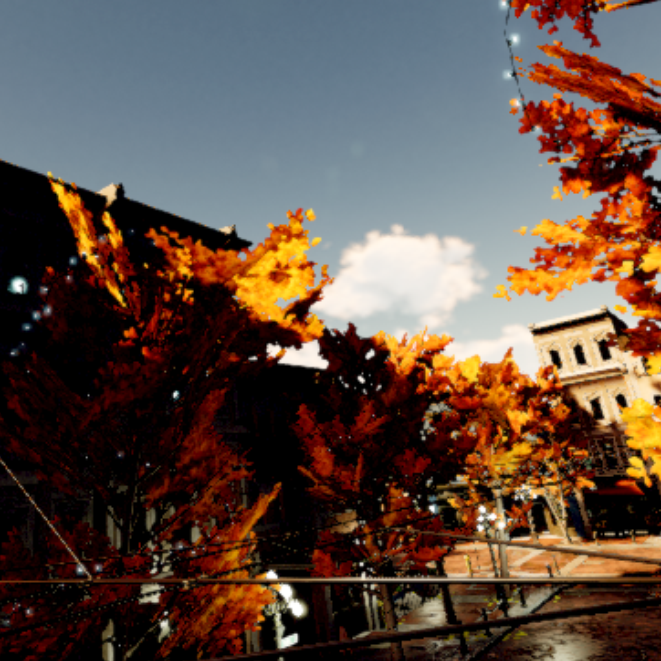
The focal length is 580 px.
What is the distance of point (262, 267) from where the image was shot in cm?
1023

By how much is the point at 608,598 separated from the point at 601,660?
793cm

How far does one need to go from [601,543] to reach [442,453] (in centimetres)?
2553

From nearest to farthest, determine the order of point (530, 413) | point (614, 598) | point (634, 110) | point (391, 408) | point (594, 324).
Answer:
point (634, 110), point (391, 408), point (614, 598), point (530, 413), point (594, 324)

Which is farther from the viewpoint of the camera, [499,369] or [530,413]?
[530,413]

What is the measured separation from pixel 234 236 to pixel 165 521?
11.5 m

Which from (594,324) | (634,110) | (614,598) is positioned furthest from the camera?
(594,324)

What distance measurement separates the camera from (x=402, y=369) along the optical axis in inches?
729

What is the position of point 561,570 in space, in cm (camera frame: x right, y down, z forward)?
(1141, 1180, 3243)

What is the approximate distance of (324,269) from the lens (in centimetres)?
1038

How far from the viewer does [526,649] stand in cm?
2034

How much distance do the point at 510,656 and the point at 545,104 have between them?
17.3m

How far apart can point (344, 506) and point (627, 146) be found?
13380 millimetres

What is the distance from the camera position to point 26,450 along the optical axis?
10.4 m

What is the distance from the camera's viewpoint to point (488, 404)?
26697 mm

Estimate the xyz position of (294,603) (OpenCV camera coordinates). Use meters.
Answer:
(-0.87, 5.85, 13.58)

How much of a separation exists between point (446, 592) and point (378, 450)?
7.90 metres

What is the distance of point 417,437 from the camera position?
61.7 ft

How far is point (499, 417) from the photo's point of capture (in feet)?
87.8

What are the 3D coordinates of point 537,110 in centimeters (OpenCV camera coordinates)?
(309, -336, 880)

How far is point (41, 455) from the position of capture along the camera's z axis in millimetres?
10619

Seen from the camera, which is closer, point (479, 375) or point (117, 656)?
point (117, 656)

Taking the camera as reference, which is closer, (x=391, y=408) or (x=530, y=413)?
(x=391, y=408)
